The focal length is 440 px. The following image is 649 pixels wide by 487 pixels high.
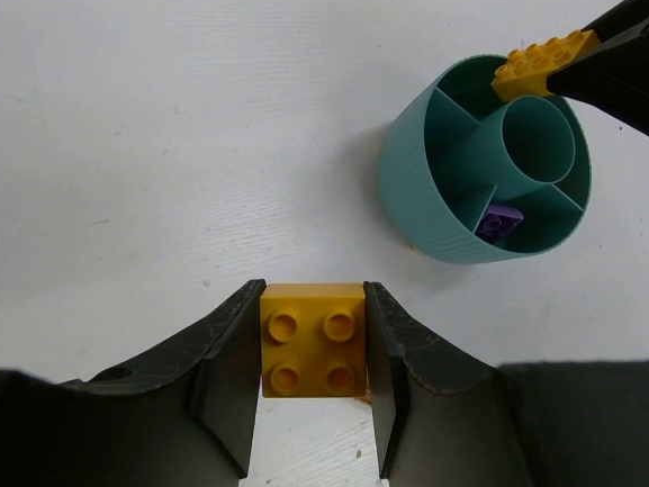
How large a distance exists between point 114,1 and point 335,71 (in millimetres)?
179

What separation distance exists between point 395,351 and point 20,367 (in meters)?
0.284

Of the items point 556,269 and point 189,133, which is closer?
point 189,133

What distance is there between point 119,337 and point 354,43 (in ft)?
1.013

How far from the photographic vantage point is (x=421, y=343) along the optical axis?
0.089 metres

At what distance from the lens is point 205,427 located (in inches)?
3.04

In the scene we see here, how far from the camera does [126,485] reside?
5.6cm

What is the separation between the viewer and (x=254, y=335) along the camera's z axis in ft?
0.408

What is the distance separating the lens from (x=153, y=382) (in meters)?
0.068

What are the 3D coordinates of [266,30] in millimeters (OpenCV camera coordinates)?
(-49, -178, 366)

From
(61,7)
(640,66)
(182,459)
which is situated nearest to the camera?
(182,459)

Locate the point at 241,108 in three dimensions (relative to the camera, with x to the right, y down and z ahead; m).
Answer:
(-0.066, -0.107, 0.348)

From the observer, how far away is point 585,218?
0.451 m

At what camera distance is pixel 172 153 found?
32.5 centimetres

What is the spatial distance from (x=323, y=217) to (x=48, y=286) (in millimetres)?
198

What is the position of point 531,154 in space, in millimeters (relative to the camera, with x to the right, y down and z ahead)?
(155, -67, 325)

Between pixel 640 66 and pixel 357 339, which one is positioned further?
pixel 640 66

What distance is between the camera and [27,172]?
0.293 meters

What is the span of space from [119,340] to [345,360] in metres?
0.220

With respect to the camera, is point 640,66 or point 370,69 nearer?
point 640,66

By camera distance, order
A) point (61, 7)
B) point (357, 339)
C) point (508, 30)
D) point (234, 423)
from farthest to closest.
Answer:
point (508, 30), point (61, 7), point (357, 339), point (234, 423)

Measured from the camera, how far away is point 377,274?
0.364m

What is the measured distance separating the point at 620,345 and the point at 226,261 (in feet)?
1.316
